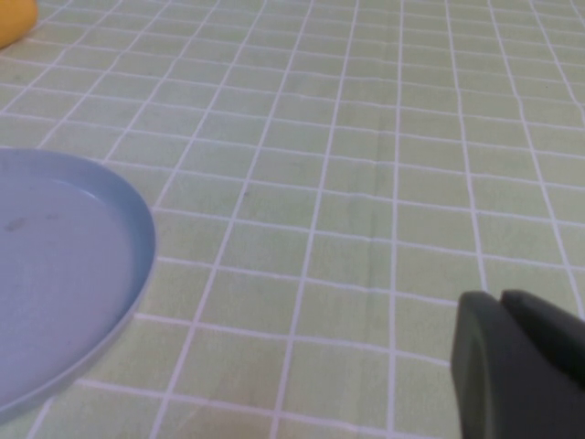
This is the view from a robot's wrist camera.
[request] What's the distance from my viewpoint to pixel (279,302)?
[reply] Around 28.3 centimetres.
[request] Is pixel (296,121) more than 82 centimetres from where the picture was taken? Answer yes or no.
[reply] no
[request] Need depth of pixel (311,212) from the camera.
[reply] Depth: 33.7 centimetres.
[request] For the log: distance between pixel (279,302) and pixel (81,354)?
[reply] Just about 9.5 centimetres.
